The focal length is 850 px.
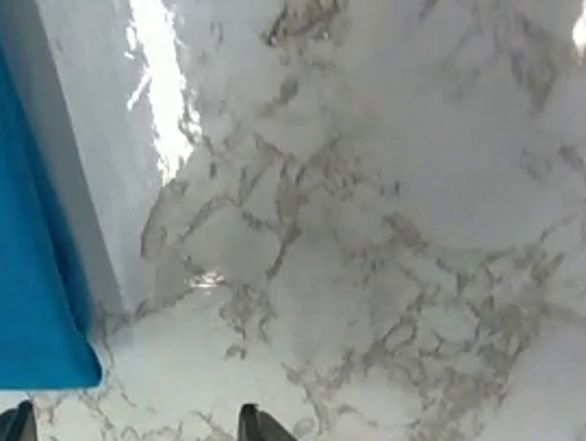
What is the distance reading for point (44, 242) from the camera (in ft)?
0.490

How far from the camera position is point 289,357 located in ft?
0.535

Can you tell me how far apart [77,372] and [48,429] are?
3.1 cm

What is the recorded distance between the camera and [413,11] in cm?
13.3

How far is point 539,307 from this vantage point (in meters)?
0.150

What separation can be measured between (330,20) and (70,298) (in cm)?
7.4

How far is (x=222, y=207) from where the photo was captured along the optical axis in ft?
0.499

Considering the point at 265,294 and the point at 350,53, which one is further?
the point at 265,294

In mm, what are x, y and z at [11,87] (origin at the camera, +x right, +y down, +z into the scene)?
(-49, -23, 144)

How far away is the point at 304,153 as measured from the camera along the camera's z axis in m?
0.145

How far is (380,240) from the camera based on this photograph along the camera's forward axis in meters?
0.149

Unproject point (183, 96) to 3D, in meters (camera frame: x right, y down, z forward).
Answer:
(-0.019, -0.021, 0.145)

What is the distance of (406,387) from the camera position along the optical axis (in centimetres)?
16.1

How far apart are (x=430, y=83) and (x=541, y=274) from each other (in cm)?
3.7

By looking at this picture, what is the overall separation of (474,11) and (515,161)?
0.024 metres

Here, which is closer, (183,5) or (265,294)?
(183,5)

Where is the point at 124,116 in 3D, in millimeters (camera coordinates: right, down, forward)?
(-29, -18, 148)

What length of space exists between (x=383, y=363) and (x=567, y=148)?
0.162ft

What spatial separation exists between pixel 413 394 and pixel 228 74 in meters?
0.068

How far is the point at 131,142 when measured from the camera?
0.491 ft
